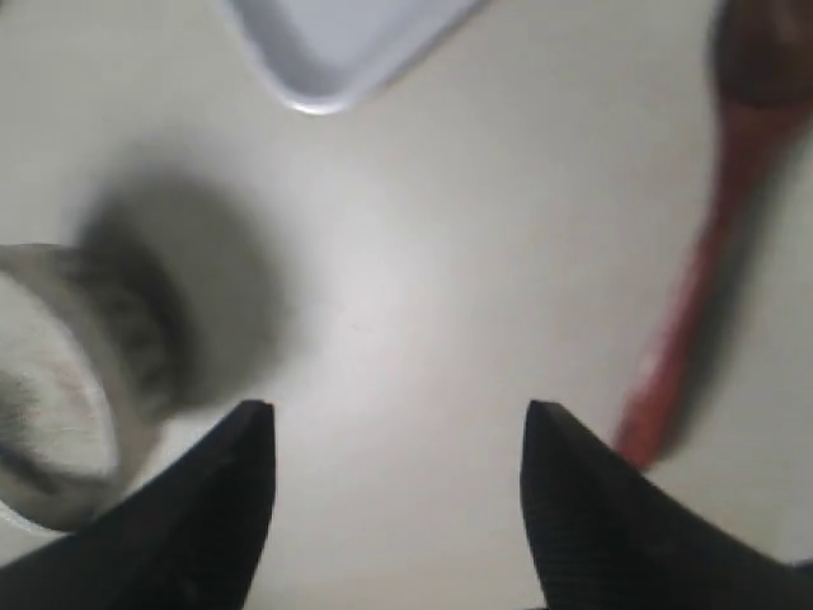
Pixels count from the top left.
### Which horizontal and vertical shift centers the end effector on the reddish-brown wooden spoon? Tell me briefly.
3.7 in to the right and 2.8 in up, roughly.

### Which horizontal and vertical shift centers the end effector on the spoon handle? Tell me briefly.
3.7 in to the right and 1.9 in up, roughly.

### Which horizontal and vertical shift centers the end effector on the tray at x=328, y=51? Tell me briefly.
1.0 in to the left and 2.7 in up, roughly.

### If we only count the gripper's forward direction, how far is the reddish-brown wooden spoon from the fingertips? Tell me briefly.
Approx. 2.8 in.

